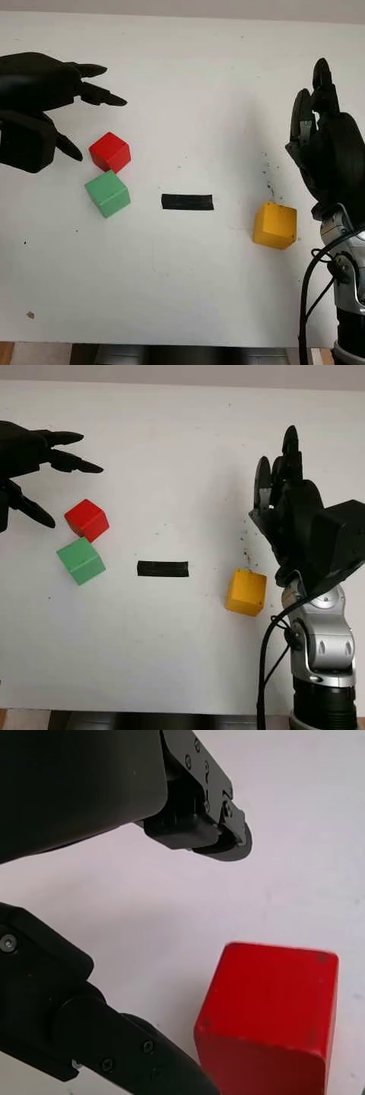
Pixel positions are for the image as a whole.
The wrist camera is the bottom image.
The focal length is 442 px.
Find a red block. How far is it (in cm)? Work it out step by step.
Position in the image: (267, 1028)
Edge pixels: (197, 1020), (333, 1036)
Apparent span = sqrt((333 - 197)^2 + (1036 - 1020)^2) = 137 px
True span: about 5.0 cm
Depth = focal length * true span / apparent span = 442 * 5.0 / 137 = 16.1 cm
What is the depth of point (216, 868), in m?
0.326
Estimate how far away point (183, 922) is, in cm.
29.6
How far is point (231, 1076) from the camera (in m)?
0.185
